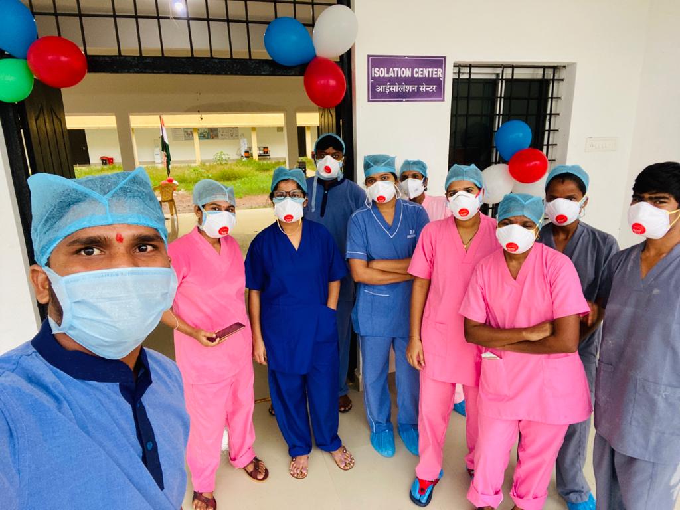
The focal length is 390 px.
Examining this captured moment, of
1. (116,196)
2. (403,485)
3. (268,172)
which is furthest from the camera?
(268,172)

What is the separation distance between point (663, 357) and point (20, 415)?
5.90 ft

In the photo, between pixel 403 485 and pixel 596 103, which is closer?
pixel 403 485

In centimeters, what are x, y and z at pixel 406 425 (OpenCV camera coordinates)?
(42, 107, 244)

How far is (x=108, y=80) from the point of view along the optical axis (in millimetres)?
8031

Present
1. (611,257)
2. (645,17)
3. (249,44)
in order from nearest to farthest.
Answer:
(611,257), (249,44), (645,17)

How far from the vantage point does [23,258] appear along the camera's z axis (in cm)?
240

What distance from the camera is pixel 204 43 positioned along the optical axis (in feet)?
16.7

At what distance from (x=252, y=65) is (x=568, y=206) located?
6.61 feet

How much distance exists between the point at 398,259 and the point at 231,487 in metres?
1.55

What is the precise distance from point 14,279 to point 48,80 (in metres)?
1.23

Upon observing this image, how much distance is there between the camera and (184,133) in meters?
15.4

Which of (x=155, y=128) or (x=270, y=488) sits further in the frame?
(x=155, y=128)

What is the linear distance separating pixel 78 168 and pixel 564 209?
58.1 feet

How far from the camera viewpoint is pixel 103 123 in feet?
43.8

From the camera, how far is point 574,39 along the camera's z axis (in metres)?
2.94

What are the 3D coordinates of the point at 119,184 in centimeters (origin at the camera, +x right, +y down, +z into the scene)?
(-46, -15, 82)

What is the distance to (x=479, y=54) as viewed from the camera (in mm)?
2801

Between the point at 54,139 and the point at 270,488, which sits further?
the point at 54,139

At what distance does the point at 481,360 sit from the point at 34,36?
2.81m

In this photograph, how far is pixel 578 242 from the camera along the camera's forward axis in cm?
185

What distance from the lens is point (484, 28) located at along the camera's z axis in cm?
277

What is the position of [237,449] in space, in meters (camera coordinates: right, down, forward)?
(-0.57, 1.08, 2.17)
